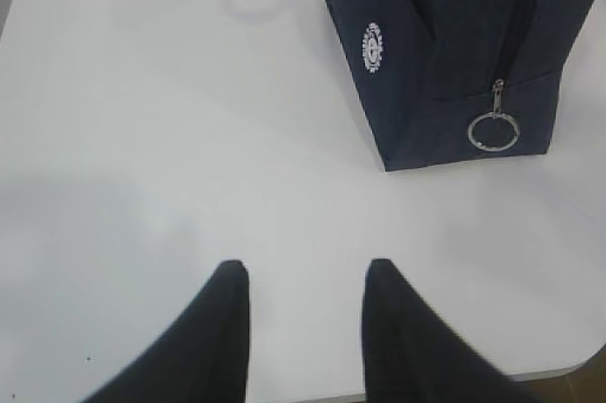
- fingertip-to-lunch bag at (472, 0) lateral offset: right by 9.1 centimeters
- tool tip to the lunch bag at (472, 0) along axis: 22.3 centimeters
